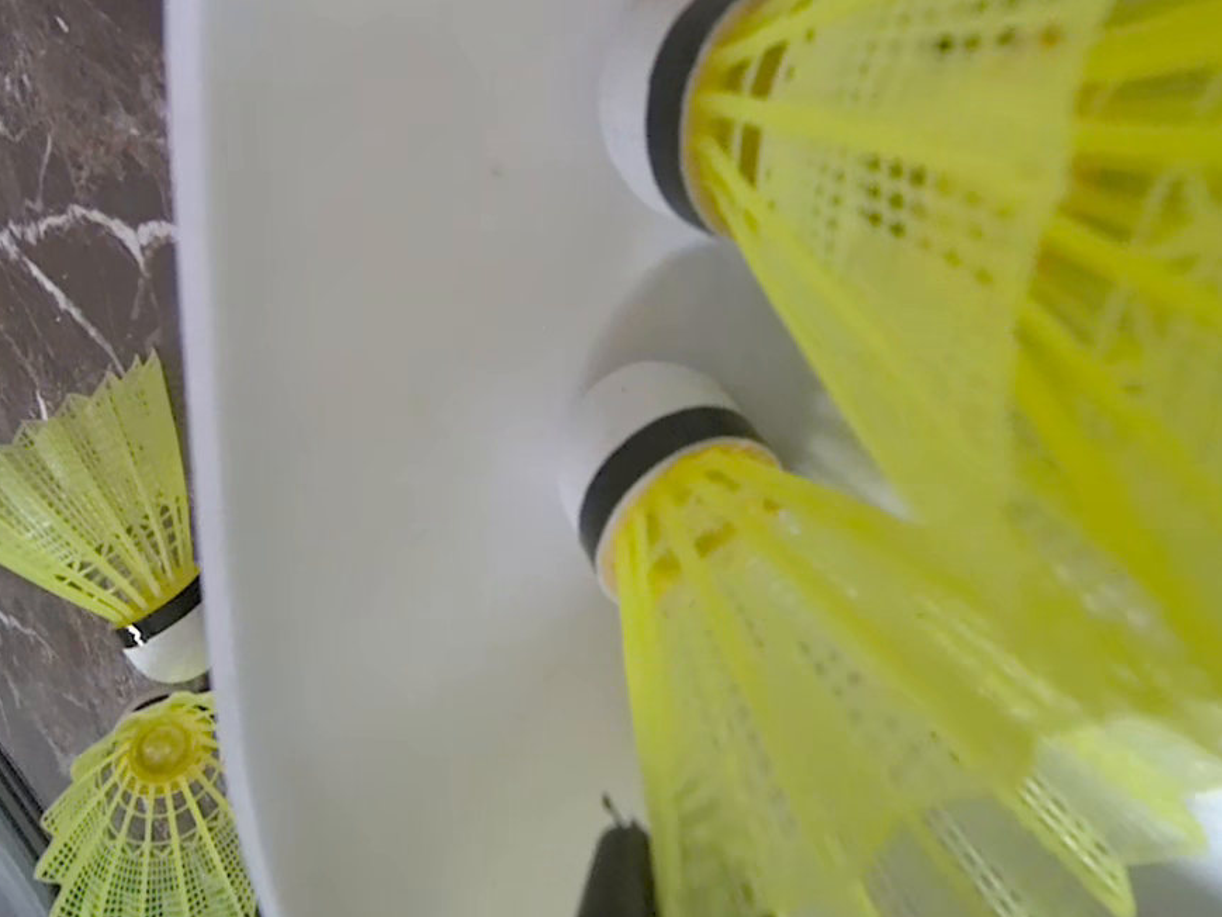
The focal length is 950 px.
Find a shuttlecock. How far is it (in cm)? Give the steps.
Location: (73, 504)
Endpoints: (29, 425), (180, 682)
Span in pixels = √((180 - 29)² + (682 - 425)²) = 298 px
Physical span ≈ 7.6 cm
Distance from the camera = focal length × physical span / span in pixels = 950 × 7.6 / 298 = 24.2 cm
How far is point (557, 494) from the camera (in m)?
0.124
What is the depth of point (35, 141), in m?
0.283
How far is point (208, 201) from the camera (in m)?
0.085
